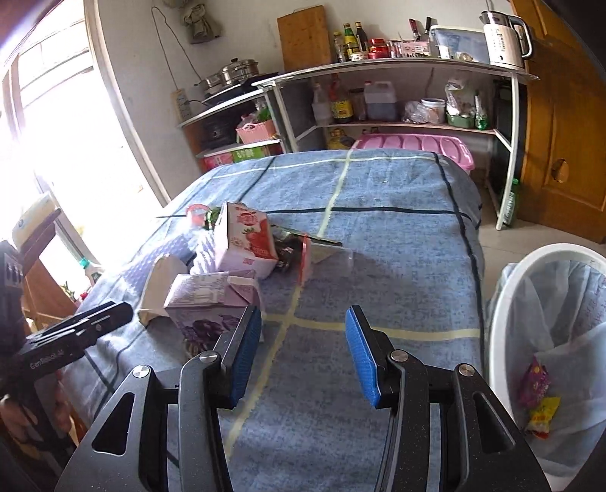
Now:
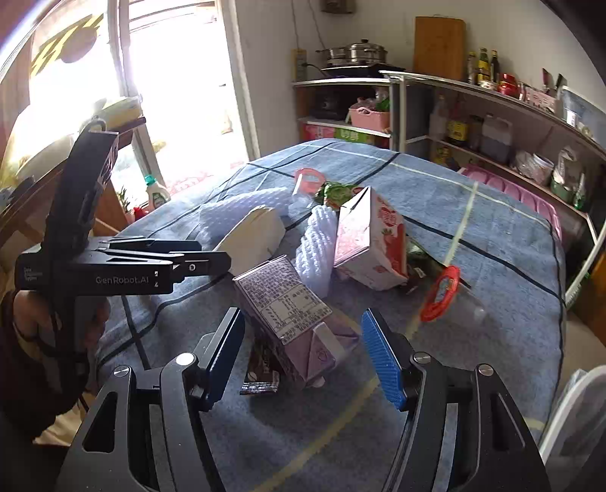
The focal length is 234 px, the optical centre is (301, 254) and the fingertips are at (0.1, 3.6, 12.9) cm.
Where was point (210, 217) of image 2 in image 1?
[133, 277]
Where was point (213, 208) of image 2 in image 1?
[132, 269]
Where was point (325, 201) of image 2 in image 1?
[210, 226]
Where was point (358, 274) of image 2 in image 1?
[240, 272]
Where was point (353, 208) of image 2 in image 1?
[219, 223]
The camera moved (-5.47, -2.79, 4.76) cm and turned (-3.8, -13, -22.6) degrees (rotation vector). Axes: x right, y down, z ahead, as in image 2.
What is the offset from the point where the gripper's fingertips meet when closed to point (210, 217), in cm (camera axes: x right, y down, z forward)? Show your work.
In image 1: (133, 277)
Lens distortion: too large to triangulate
Estimated depth ≈ 25.1 cm
Right of the camera ≈ -10.4 cm
Down from the camera ≈ -4.3 cm
From the fingertips = (right, down, depth) − fingertips = (-10.4, -4.3, 25.1) − (0.1, 3.6, 12.9) = (-10.5, -7.9, 12.2) cm
Between the fingers? no
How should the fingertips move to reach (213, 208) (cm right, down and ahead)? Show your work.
In image 1: (132, 269)
Lens distortion: too large to triangulate
Estimated depth ≈ 25.5 cm
Right of the camera ≈ -10.3 cm
Down from the camera ≈ -5.4 cm
From the fingertips = (right, down, depth) − fingertips = (-10.3, -5.4, 25.5) − (0.1, 3.6, 12.9) = (-10.4, -9.0, 12.6) cm
Between the fingers? no
